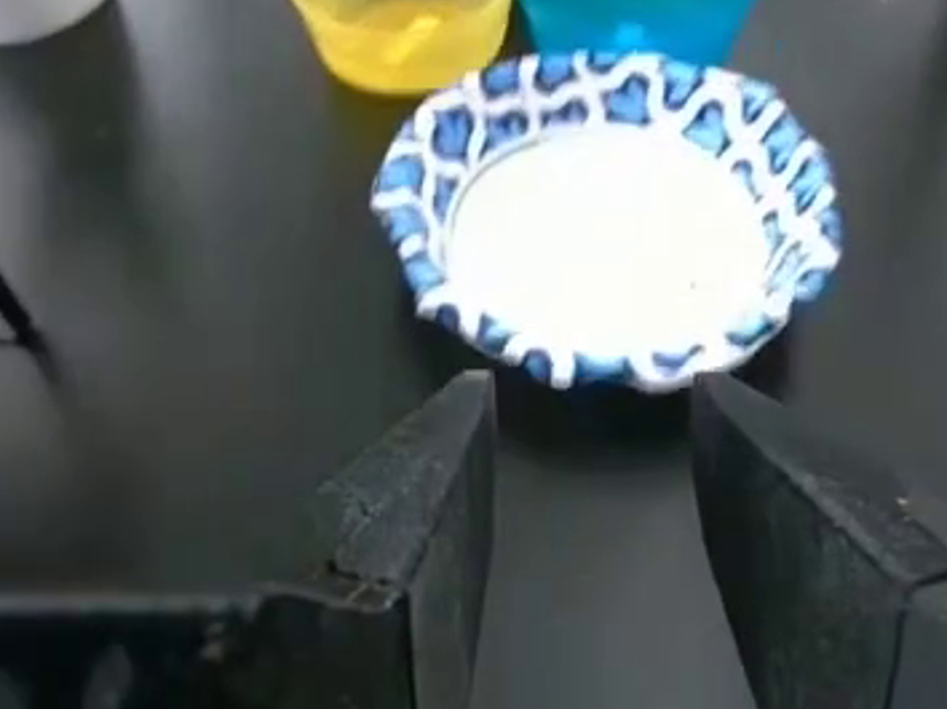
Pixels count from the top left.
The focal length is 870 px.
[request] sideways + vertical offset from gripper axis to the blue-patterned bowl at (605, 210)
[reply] right by 2.8 centimetres and down by 5.3 centimetres
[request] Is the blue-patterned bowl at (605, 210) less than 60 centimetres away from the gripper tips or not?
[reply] yes
